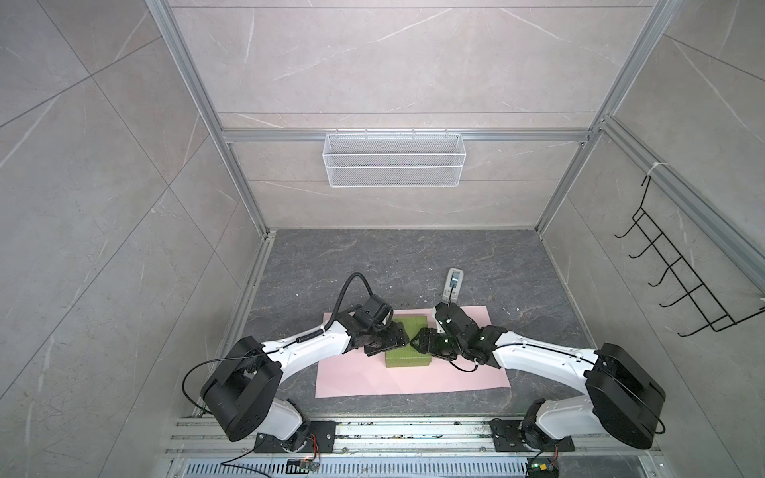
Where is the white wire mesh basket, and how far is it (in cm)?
(353, 163), 95.5 cm
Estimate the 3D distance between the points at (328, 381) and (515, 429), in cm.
51.9
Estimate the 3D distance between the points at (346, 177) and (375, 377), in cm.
64.3
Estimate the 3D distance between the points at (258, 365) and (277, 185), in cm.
78.7
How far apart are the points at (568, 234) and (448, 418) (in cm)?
80.2
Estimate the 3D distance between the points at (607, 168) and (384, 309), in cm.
83.8
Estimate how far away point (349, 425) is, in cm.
77.9
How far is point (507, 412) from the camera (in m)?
0.791
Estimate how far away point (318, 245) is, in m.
1.173
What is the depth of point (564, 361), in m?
0.491
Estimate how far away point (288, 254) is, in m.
1.151
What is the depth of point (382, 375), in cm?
85.1
